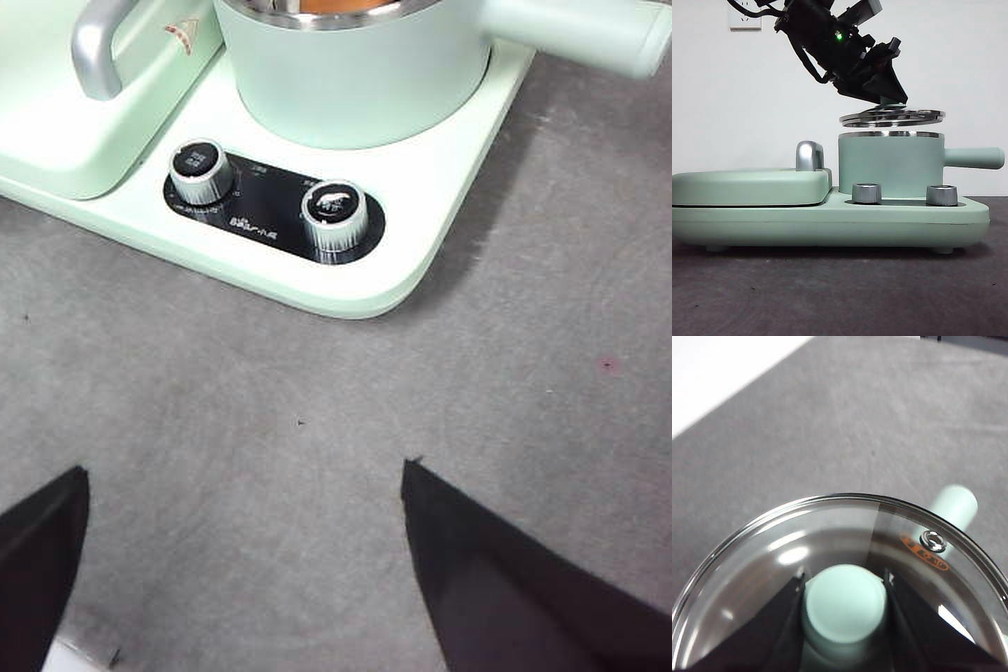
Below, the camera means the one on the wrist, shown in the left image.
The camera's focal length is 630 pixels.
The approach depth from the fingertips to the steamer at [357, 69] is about 23.8 centimetres.
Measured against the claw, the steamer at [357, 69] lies right.
